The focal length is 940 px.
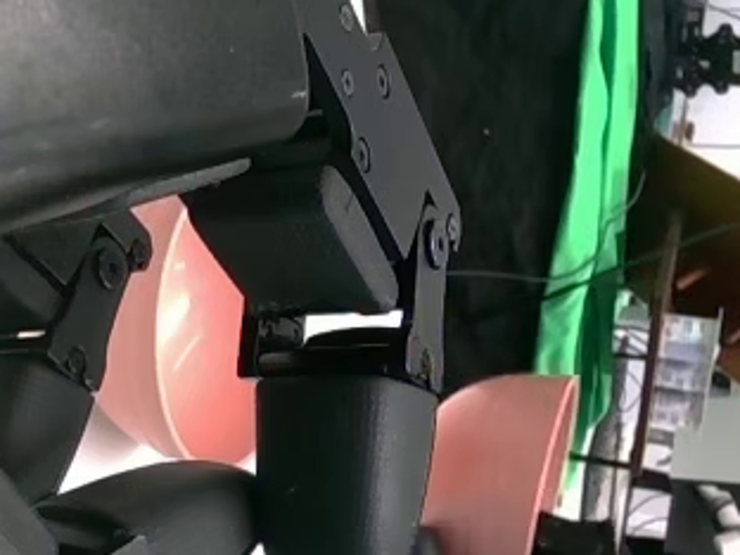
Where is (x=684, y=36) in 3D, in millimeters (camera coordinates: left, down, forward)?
(-500, -381, 1570)

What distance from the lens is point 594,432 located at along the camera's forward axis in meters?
1.297

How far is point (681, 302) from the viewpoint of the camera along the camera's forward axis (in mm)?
1254

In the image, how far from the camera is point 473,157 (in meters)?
1.038

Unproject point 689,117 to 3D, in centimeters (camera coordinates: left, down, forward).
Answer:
(-57.1, -28.4, 175.2)

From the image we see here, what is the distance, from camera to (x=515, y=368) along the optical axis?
1.174 meters

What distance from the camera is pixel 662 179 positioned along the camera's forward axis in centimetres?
130.8

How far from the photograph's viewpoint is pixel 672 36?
1489 mm

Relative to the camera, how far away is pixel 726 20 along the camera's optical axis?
1.639 metres

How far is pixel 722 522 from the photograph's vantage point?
270.8 centimetres

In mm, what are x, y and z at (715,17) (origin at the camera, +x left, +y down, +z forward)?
(-576, -431, 1648)

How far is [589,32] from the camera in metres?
0.967
